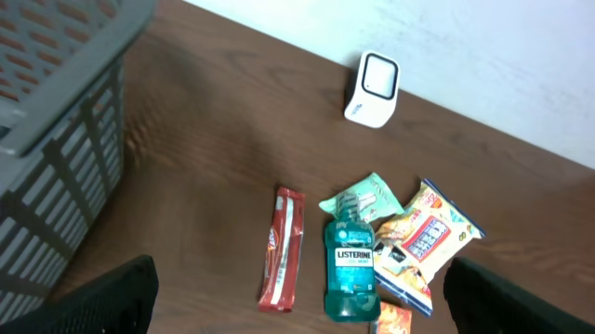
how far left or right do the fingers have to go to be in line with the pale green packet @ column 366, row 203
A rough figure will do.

Right 107 millimeters.

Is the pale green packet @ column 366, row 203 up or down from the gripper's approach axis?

Down.

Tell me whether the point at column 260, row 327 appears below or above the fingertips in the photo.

Below.

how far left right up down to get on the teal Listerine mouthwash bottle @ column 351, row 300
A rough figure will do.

Right 70 millimeters, down 262 millimeters.

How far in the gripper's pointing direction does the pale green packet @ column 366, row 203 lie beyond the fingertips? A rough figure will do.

338 millimeters.

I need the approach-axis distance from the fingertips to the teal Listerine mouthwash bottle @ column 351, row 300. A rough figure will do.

210 millimeters.

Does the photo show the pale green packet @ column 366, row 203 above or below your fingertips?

Above.

